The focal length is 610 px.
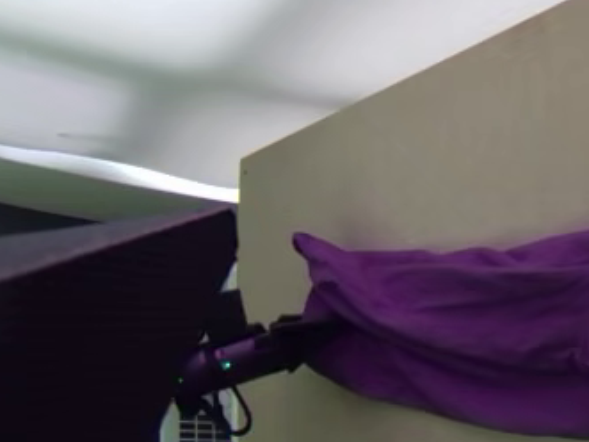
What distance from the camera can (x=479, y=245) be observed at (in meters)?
0.52

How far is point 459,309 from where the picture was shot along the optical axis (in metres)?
0.52

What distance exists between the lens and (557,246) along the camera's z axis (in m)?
0.43

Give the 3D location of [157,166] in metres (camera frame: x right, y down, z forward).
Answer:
(-0.292, -0.105, 1.280)

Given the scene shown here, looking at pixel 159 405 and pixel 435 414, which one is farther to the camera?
pixel 435 414

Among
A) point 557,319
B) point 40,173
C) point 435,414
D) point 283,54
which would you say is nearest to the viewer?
point 557,319

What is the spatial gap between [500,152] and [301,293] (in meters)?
0.36

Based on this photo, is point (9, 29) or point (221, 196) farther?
point (221, 196)

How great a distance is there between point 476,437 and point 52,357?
509mm

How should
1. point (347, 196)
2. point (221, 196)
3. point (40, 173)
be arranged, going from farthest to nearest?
point (221, 196), point (40, 173), point (347, 196)

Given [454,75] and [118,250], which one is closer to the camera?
[118,250]

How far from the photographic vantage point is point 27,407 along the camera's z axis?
0.207 ft

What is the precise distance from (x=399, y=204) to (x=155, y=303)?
0.56 metres

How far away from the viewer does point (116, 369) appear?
7.8 cm

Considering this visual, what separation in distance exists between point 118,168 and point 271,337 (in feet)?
2.54

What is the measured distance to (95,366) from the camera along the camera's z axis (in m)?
0.07

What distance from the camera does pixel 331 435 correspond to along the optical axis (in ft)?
2.32

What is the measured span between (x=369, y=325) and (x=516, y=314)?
171 mm

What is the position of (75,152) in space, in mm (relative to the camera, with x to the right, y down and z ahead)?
(-455, -119, 1207)

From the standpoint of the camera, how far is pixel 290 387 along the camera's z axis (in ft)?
2.61

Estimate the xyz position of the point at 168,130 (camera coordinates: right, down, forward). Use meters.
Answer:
(-0.228, -0.152, 1.075)

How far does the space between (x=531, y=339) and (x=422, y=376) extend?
0.14m

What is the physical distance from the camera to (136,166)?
1.28 meters
